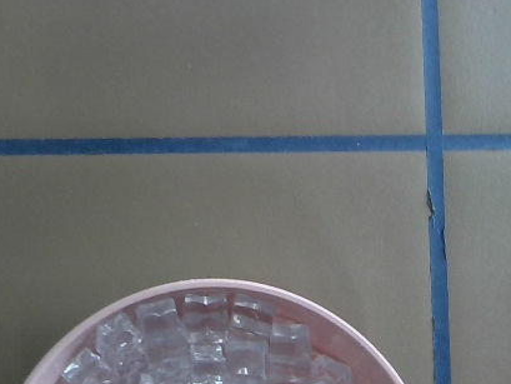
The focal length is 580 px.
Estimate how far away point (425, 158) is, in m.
0.36
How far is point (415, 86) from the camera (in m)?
0.36
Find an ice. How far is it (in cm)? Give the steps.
Pixel: (205, 312)
Edge pixels: (181, 318), (228, 318)
Apparent span = 228 - 181 = 47 px
Real span ≈ 2.5 cm
Depth = focal length * real span / apparent span = 580 * 2.5 / 47 = 30.9 cm
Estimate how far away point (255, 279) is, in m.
0.36
